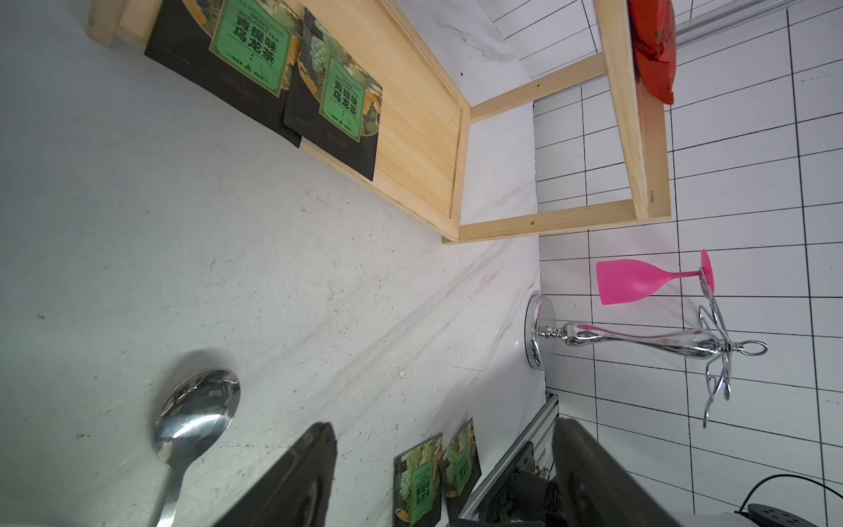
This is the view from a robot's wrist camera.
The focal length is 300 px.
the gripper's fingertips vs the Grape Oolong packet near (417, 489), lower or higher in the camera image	higher
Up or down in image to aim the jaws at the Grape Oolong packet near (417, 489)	down
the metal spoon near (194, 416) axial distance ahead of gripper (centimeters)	4.2
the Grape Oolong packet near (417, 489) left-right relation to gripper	left
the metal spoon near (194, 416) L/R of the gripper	left
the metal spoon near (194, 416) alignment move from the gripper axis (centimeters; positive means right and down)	[-12.7, 4.8]
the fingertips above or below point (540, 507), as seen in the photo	above
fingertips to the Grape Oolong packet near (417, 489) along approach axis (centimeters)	11.8
